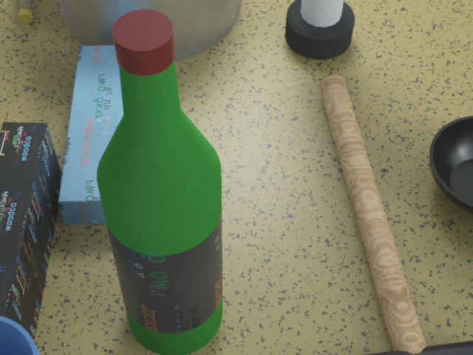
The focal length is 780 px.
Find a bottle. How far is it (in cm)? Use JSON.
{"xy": [161, 197], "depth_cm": 44.3}
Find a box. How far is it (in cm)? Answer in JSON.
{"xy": [89, 133], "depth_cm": 68.8}
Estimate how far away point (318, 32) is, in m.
0.768
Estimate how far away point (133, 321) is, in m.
0.580
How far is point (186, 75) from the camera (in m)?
0.780
